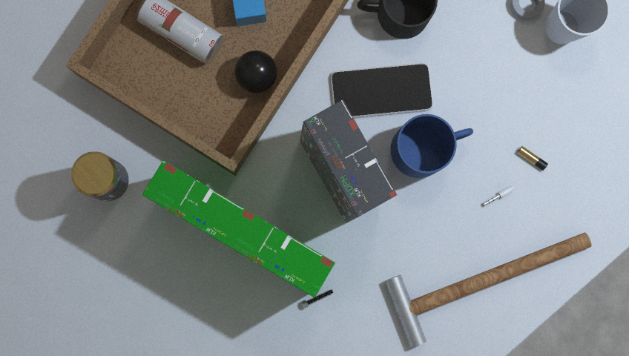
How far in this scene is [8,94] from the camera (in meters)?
1.521

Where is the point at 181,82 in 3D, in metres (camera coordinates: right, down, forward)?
(-0.212, -0.152, 1.530)

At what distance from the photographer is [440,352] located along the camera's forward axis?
151.3 centimetres

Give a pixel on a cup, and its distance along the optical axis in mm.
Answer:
(576,19), 1560 mm

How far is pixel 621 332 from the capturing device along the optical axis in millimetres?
2275

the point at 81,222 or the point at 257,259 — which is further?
the point at 81,222

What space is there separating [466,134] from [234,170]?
1.173ft

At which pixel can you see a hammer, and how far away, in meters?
(473, 284), 1.499 meters

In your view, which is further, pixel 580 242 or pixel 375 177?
pixel 580 242

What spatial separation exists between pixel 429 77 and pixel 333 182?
28.9 cm

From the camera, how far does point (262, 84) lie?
4.858 ft

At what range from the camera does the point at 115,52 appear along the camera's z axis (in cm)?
153.0

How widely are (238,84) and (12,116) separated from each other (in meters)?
0.362

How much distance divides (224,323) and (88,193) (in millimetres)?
299

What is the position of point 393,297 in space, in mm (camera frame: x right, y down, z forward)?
(123, 186, 1497)

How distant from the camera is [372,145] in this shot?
1.537m

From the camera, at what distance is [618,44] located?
156.6 centimetres

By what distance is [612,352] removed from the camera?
2270 mm
